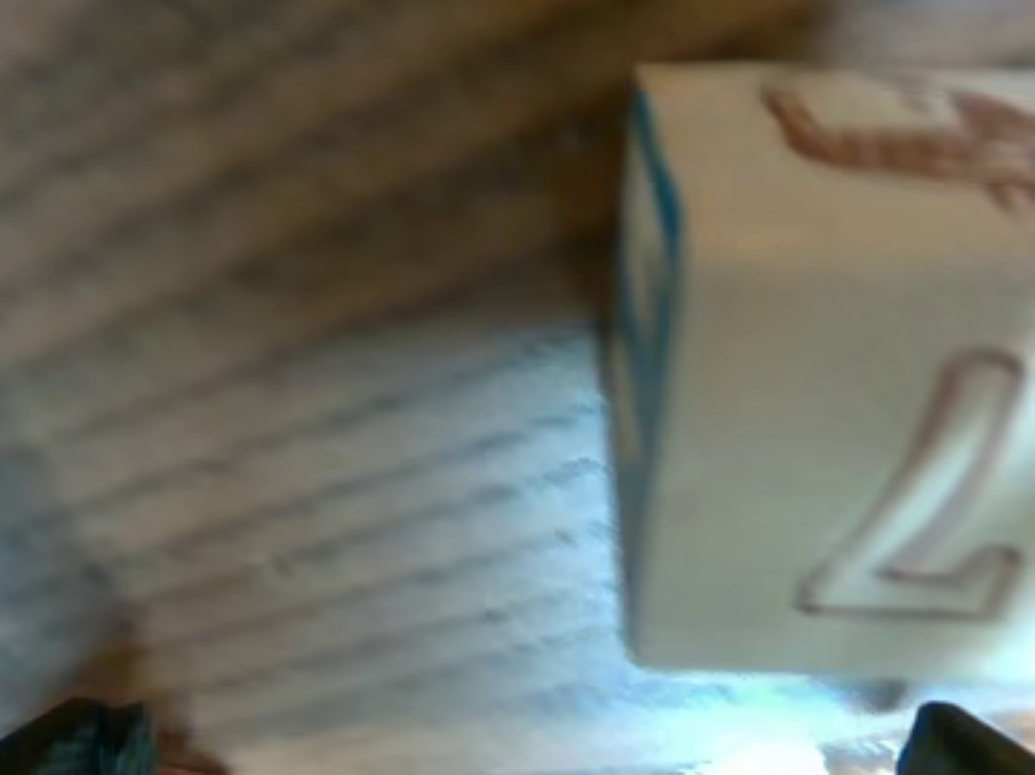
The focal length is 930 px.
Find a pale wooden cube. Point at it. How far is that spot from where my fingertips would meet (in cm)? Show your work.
Where the fingertips would meet: at (480, 755), depth ≈ 9.5 cm
Pale wooden cube: at (984, 318), depth ≈ 4.1 cm
Forward = object depth - fingertip depth = 4.1 - 9.5 = -5.4 cm
Right of the fingertips ≈ 2.3 cm
Down from the fingertips ≈ -3.9 cm
Straight-line distance = √(forward² + right² + down²) = √((-5.4)² + 2.3² + (-3.9)²) = 7.0 cm
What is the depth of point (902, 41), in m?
0.064
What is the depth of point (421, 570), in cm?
9.3
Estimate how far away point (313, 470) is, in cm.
8.8
